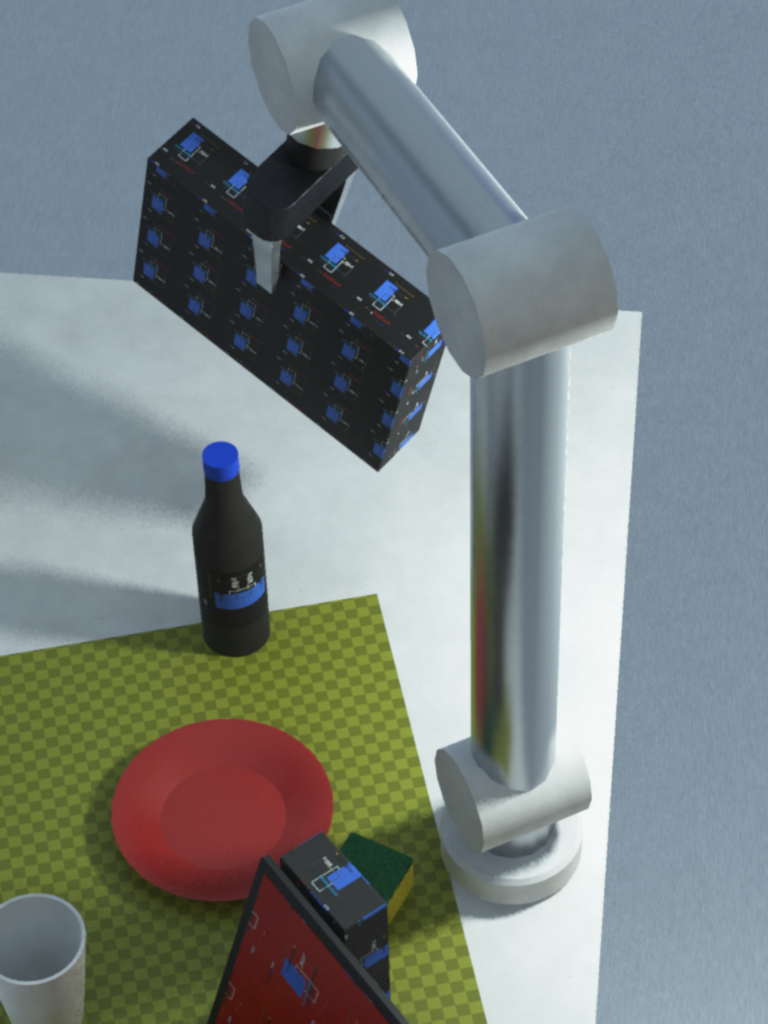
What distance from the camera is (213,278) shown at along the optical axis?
2371mm

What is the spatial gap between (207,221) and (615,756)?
1177 millimetres

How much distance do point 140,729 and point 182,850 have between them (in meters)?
0.136

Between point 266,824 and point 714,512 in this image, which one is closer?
point 266,824

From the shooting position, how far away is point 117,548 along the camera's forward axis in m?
2.542

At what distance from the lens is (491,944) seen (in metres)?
2.255

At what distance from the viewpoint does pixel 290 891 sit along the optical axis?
81.40 inches

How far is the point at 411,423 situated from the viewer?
2.398m

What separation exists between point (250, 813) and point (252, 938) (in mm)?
232

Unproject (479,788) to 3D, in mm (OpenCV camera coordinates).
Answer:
(75, 217, 2191)

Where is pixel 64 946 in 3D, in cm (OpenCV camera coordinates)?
(-25.1, 34.2, 219.6)

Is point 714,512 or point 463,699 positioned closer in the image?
point 463,699

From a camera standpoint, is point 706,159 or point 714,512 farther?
point 706,159

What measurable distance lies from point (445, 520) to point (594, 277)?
766 millimetres

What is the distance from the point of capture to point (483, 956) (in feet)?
7.375

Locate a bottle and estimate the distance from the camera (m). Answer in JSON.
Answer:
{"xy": [229, 559], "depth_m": 2.356}

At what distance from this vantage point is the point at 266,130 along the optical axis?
4.026m

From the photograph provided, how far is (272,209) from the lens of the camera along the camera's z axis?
7.024ft
